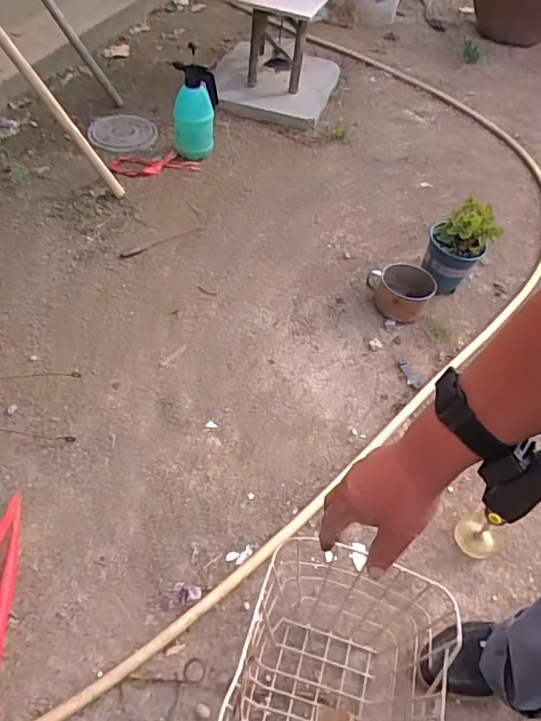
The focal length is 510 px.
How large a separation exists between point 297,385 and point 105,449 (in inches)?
16.88

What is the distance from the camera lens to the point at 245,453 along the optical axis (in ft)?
3.41

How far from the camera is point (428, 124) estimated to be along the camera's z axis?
74.98 inches

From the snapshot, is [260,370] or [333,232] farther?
[333,232]

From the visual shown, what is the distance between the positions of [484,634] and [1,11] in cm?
249.6

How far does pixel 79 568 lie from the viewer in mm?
870

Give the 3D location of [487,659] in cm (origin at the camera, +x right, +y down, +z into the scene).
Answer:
(33.2, 45.9, 78.1)

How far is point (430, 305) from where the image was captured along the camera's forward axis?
4.312ft

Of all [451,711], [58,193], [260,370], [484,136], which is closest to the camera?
[451,711]

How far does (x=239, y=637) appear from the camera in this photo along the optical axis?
0.83 meters

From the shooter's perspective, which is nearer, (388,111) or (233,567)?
(233,567)

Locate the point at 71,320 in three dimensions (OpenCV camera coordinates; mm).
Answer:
(-468, -95, 1199)

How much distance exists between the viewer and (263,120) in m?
1.87

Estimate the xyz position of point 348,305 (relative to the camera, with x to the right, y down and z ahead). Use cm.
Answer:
(20.2, -14.3, 131.7)

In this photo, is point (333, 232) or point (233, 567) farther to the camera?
point (333, 232)

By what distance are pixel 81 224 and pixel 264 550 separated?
1011mm

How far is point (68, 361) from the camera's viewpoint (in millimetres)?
1113

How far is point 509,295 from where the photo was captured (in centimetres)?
138.3

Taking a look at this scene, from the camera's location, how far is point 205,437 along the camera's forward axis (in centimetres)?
105.6

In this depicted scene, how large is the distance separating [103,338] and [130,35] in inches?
67.38

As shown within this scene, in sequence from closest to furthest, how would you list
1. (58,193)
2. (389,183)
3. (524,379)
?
(524,379) → (58,193) → (389,183)

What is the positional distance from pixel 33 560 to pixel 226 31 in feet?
7.90

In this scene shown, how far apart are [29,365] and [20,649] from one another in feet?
1.81
